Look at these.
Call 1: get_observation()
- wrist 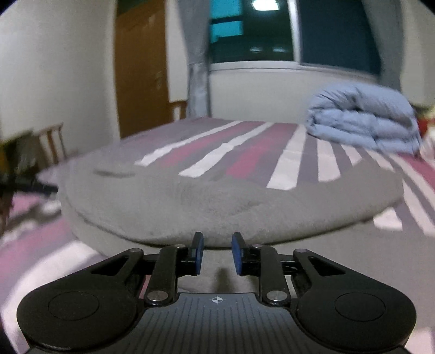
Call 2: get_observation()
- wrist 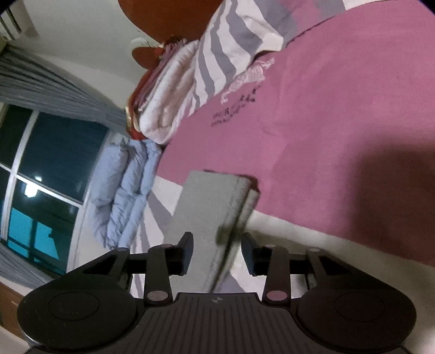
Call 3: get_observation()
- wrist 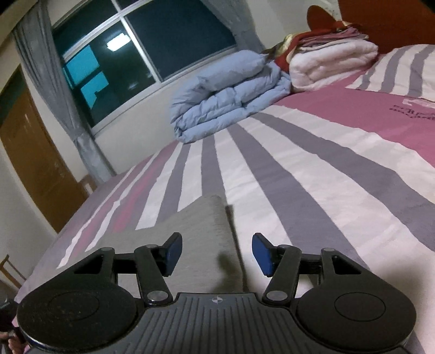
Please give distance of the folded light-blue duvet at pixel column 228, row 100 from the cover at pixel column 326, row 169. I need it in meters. 0.62
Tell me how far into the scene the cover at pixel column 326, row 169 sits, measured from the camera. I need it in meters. 0.25
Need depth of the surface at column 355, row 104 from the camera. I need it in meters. 0.39
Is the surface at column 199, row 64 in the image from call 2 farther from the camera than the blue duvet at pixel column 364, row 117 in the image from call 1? No.
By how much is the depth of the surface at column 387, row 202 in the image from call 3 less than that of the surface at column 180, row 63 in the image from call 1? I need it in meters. 1.50
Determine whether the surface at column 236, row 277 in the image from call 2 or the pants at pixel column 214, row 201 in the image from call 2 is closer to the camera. surface at column 236, row 277 in the image from call 2
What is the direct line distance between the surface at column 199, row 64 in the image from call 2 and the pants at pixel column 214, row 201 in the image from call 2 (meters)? 0.47
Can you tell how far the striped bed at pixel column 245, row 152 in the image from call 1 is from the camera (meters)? 0.54
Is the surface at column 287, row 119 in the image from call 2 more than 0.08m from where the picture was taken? Yes.
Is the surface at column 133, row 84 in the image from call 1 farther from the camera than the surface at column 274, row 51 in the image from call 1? Yes.
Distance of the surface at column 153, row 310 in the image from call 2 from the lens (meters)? 0.05
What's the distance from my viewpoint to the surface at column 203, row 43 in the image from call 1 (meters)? 1.44
